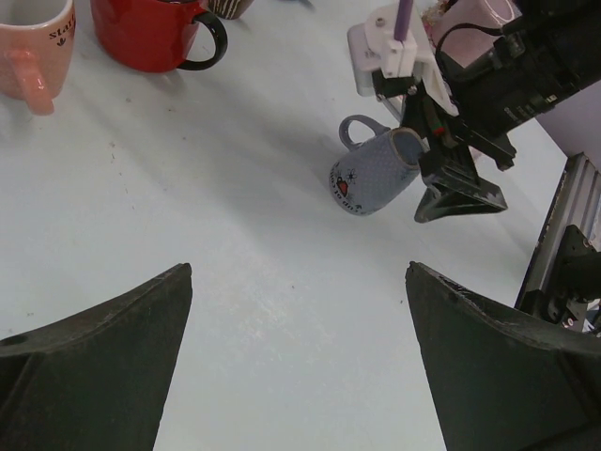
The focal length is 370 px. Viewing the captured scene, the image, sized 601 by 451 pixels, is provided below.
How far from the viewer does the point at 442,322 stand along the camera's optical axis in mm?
111

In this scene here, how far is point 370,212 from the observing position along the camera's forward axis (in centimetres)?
38.5

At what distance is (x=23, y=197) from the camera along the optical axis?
0.836 ft

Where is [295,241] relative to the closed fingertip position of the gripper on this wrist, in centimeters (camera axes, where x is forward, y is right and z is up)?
(19.6, -0.6, 0.5)

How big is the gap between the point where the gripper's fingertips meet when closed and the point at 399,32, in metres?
0.156

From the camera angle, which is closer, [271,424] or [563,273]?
[271,424]

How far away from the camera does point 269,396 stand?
289mm

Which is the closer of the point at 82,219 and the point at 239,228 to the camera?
the point at 82,219

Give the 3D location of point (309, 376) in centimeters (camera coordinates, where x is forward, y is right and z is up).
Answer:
(30.9, 0.5, -12.5)

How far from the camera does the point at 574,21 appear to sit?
0.684ft

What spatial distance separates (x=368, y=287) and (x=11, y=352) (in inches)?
12.88

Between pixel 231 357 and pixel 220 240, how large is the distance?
0.314 ft

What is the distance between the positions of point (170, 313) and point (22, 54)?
206 mm

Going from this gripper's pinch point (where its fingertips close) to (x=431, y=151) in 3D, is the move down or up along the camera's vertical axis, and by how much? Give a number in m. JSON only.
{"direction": "up", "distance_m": 0.071}

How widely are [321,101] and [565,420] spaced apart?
40.3 cm

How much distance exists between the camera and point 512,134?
1.980 ft

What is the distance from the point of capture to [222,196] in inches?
12.82

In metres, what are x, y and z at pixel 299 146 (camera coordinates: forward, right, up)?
(0.385, -0.005, 0.086)

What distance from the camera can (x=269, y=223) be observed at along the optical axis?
1.111 feet

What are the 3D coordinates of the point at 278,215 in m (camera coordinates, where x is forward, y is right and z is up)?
(0.346, -0.024, 0.012)

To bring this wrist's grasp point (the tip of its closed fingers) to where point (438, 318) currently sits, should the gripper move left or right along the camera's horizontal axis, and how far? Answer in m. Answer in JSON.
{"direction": "right", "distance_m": 0.044}

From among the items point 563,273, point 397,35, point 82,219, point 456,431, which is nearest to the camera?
point 456,431

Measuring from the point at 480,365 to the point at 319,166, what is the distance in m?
0.318

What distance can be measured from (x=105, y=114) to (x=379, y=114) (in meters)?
0.310

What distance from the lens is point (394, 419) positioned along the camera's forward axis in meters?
0.333

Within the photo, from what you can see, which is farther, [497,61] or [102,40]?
[102,40]

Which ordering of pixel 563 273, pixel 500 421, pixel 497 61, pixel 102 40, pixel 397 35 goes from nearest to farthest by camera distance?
pixel 500 421 < pixel 397 35 < pixel 497 61 < pixel 102 40 < pixel 563 273
